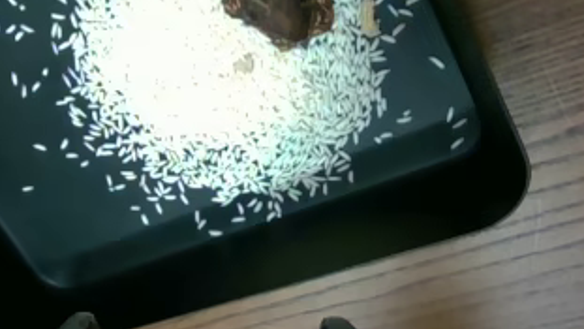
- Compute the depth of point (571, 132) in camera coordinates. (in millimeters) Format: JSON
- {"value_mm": 260}
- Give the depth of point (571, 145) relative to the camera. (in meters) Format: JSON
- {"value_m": 0.262}
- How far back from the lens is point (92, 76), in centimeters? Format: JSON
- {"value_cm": 26.8}
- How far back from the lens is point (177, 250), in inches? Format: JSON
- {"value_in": 12.3}
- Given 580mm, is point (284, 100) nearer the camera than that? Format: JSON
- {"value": true}
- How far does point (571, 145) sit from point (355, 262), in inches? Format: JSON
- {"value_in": 3.9}
